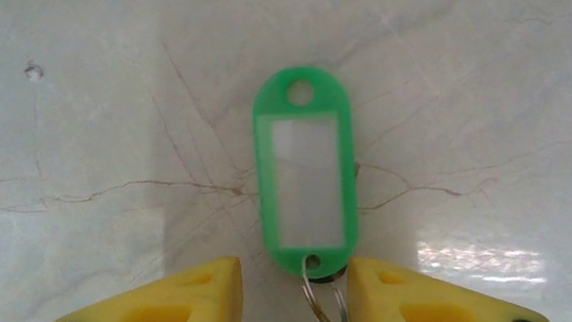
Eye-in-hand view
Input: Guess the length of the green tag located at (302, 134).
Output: 49 millimeters.
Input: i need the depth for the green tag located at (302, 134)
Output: 95 millimeters.
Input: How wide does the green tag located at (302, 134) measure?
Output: 22 millimeters.
